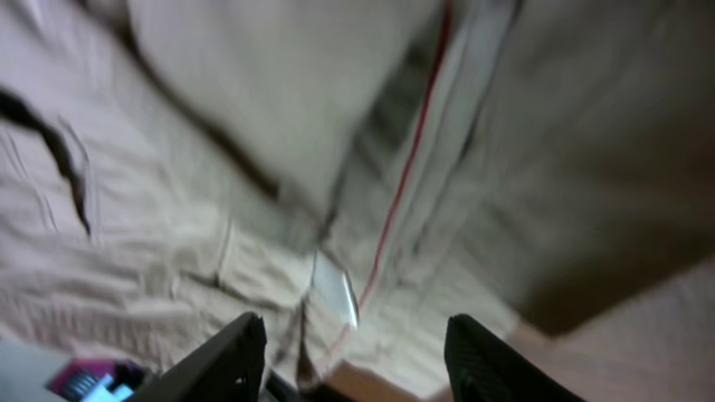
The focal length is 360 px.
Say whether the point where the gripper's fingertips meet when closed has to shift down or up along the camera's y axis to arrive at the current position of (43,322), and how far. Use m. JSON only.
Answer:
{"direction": "down", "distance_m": 0.024}

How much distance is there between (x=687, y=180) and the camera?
68 mm

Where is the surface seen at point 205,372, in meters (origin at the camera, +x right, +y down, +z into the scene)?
(-0.026, 0.030, 0.062)

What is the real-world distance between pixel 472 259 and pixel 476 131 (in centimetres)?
4.7

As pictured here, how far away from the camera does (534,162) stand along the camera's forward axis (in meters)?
0.08

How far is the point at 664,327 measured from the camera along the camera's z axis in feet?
0.30

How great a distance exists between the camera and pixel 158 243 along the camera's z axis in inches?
6.07

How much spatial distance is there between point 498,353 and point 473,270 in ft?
0.17

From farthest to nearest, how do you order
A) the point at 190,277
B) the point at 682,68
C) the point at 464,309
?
the point at 190,277 → the point at 464,309 → the point at 682,68

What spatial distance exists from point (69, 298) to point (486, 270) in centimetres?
18.7

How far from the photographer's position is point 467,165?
9.3 cm

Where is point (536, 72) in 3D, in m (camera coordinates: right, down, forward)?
(0.035, -0.025, 0.070)

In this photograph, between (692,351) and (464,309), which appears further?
(464,309)

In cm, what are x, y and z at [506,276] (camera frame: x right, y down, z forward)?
(4.7, 2.4, 11.2)

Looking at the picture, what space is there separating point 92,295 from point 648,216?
21.3 cm

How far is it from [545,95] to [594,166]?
0.02 m

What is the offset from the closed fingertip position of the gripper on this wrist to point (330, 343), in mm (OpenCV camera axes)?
(-12, 35, 82)

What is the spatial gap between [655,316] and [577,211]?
0.04 meters

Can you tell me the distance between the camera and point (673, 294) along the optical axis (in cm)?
8.5

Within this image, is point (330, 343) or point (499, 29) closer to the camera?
point (499, 29)

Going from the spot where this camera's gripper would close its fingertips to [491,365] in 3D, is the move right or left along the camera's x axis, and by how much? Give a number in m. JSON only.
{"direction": "right", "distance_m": 0.025}

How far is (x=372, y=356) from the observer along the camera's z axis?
172 millimetres

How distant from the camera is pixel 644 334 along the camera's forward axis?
98 millimetres

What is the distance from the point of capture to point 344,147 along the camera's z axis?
0.11 meters

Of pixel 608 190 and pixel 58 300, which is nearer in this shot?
pixel 608 190

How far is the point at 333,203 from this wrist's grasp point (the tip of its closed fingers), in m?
0.05

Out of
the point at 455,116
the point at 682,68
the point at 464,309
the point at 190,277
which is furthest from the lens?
the point at 190,277
